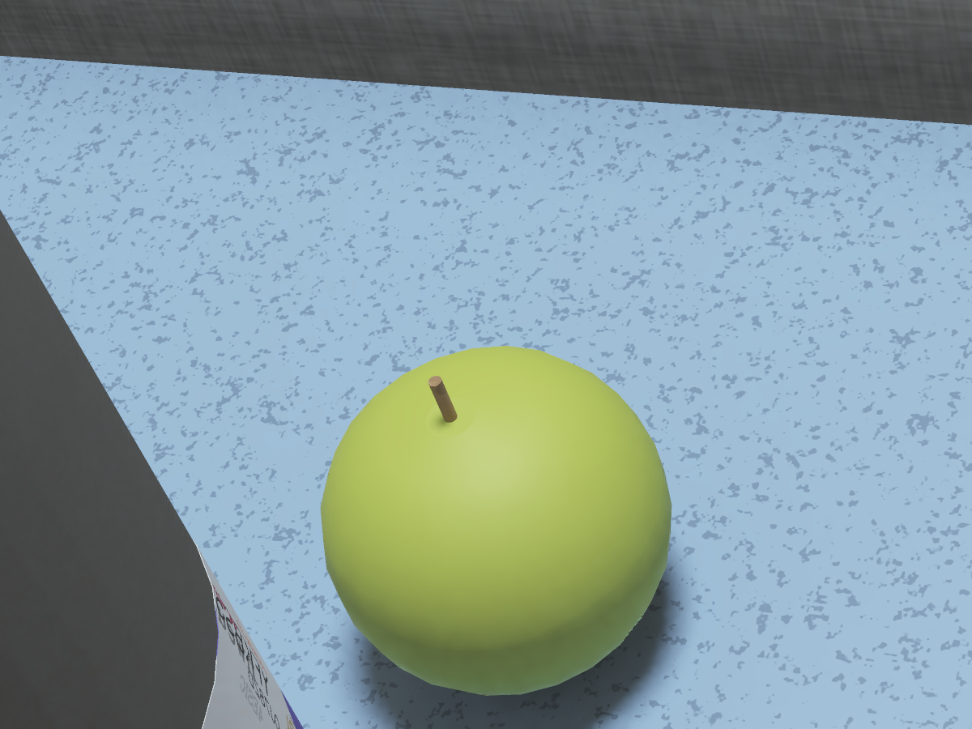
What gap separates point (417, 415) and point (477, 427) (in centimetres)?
1.3

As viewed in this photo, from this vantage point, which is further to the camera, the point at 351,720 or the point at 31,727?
the point at 351,720

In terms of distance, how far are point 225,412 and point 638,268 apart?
96 mm

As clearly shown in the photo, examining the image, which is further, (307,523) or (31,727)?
(307,523)

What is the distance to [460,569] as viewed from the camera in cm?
46.6

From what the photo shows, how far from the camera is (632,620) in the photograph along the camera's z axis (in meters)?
0.48

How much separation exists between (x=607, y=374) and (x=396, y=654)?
0.320ft

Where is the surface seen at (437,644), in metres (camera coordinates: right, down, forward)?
(-0.009, 0.050, 0.474)

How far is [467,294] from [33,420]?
302mm

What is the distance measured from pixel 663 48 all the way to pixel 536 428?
0.657ft

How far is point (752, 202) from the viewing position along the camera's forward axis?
57.8cm

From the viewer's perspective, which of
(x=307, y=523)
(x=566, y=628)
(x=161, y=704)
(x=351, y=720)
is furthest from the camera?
(x=307, y=523)

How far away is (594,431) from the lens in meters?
0.48

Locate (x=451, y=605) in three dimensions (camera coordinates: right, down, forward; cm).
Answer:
(-0.6, 4.3, 46.8)

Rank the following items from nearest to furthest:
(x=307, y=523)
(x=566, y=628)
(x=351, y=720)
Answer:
1. (x=566, y=628)
2. (x=351, y=720)
3. (x=307, y=523)

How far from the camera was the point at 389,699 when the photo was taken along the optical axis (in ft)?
1.69

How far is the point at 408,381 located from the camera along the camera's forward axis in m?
0.49

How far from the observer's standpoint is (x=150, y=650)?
1.015 feet

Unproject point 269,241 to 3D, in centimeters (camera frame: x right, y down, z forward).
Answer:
(-5.1, -2.9, 61.3)

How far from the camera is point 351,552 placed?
47.8cm

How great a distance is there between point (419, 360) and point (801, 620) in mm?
116

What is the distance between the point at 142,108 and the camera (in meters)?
0.66
